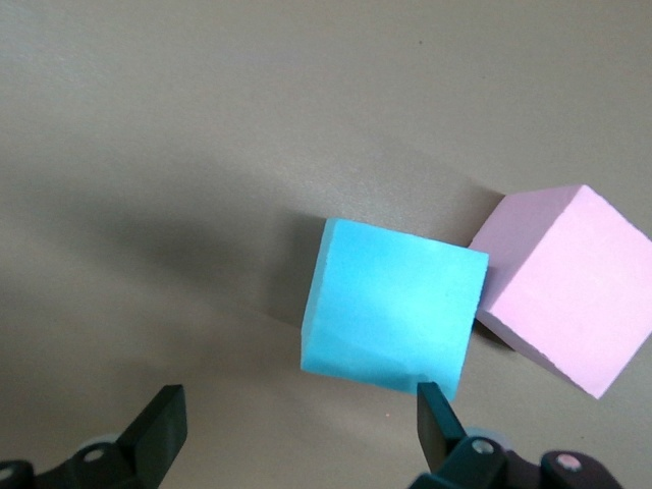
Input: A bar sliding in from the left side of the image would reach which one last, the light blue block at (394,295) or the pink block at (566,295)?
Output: the pink block
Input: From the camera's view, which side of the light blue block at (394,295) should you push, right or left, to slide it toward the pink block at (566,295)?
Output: left
